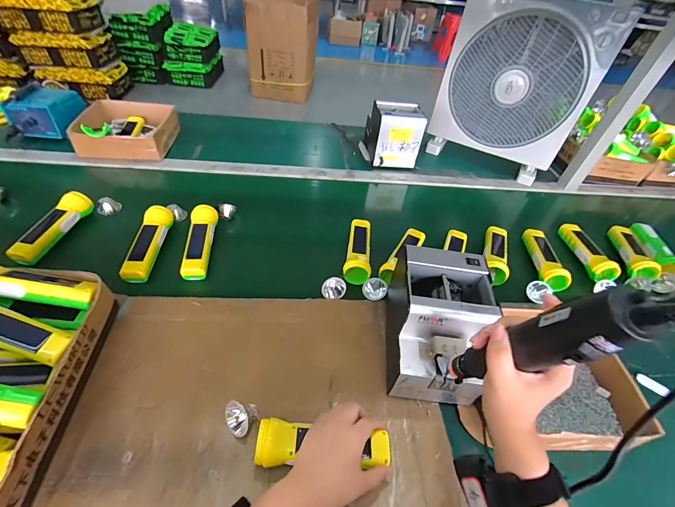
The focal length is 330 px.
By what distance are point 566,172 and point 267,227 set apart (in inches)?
34.80

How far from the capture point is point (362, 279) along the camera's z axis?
2.014 ft

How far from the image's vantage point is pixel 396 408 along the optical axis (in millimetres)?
470

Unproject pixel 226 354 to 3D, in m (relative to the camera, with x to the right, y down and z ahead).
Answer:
(-0.171, 0.157, 0.504)

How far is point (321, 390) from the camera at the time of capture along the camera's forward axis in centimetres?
47.7

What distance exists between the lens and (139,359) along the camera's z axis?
0.48m

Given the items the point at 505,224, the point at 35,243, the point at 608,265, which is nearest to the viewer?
the point at 35,243

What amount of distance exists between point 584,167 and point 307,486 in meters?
1.00

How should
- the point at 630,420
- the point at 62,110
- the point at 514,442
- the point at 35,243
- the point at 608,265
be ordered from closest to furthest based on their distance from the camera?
1. the point at 514,442
2. the point at 630,420
3. the point at 35,243
4. the point at 608,265
5. the point at 62,110

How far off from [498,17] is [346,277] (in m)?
0.75

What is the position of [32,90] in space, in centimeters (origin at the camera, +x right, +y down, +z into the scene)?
(-81.0, -43.2, 86.5)

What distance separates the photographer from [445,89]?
3.061ft

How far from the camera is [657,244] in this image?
73.5 centimetres

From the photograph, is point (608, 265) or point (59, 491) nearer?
point (59, 491)

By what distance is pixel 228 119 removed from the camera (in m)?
0.97

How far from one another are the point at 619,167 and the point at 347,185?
2.552 feet

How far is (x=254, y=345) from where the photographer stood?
51.9cm

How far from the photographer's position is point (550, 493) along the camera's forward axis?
0.29 meters

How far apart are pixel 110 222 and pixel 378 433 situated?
2.344 ft

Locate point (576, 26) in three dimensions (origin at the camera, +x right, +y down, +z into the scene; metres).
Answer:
(0.539, -0.511, 0.735)

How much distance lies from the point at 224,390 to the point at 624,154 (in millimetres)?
1178

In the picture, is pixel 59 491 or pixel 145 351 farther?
pixel 145 351

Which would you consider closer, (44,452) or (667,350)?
(44,452)
